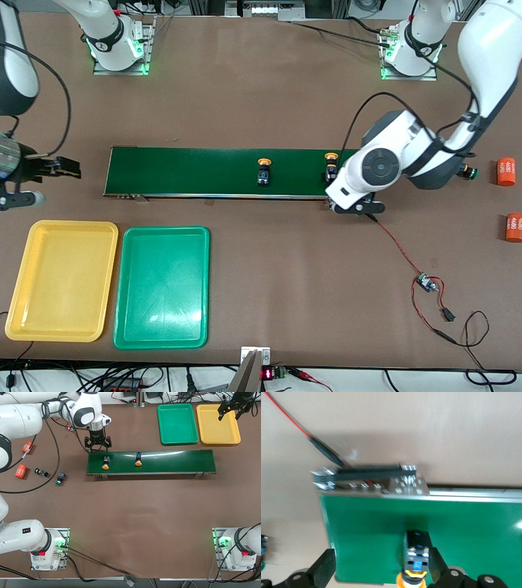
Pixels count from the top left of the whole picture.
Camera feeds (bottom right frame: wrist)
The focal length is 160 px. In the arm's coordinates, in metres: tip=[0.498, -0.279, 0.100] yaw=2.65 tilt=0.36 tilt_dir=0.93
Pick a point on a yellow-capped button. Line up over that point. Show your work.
Yellow-capped button: at (416, 557)
Going straight down, the gripper lands at: (386, 527)
Error right in the picture: about 0.035 m
Error up in the picture: about -0.011 m
Picture right, in the arm's axes = (cos(yaw), sin(yaw)) = (cos(2.65), sin(2.65)) = (-0.882, 0.472)
Picture up, in the arm's axes = (-sin(yaw), cos(yaw)) = (-0.472, -0.882)
Move = error right * picture right + error up * picture up = 0.035 * (-0.882, 0.472) + (-0.011) * (-0.472, -0.882) = (-0.026, 0.026) m
New position = tip + move = (0.498, -0.279) + (-0.026, 0.026) = (0.472, -0.253) m
Length of the move = sqrt((-0.026)^2 + 0.026^2) = 0.037 m
Already lined up (within 0.02 m)? 0.037 >= 0.02, so no
